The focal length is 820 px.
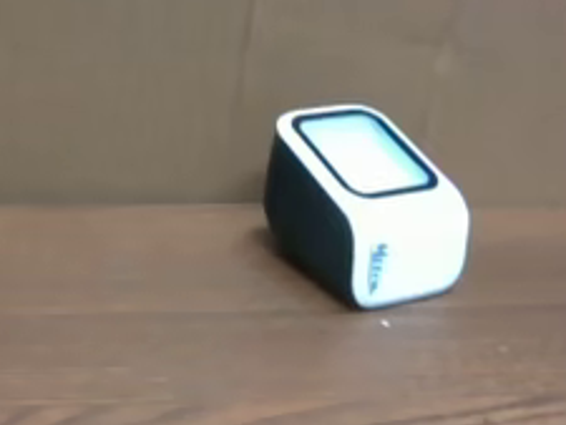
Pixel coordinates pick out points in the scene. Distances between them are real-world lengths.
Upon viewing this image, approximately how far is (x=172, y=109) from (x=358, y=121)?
13.7 centimetres

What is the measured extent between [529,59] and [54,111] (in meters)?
0.352

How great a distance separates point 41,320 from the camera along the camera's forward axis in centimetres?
45.2

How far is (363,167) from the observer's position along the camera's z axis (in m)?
0.535

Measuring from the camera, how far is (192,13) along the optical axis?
1.943 feet

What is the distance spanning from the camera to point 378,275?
51.3 centimetres

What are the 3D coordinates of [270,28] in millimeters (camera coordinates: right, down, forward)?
(-13, -129, 612)

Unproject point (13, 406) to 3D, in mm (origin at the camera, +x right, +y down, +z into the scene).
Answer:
(-129, 93, 374)

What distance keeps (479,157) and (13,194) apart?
0.364 metres

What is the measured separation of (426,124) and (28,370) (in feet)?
1.270

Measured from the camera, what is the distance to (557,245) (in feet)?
2.139

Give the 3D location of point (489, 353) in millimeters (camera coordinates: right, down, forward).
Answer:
(112, 80, 491)

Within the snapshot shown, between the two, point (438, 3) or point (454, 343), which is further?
point (438, 3)

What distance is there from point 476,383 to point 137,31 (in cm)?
32.4

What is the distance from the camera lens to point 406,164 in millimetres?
550

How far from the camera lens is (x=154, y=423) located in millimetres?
381

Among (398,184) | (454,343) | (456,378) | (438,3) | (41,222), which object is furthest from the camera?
(438,3)

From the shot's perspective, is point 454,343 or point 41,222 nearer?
point 454,343

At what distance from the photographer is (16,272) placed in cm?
49.9

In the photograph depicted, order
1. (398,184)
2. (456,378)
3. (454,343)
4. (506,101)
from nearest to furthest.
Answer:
(456,378)
(454,343)
(398,184)
(506,101)

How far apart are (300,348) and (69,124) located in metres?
0.257

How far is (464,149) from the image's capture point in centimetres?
69.4
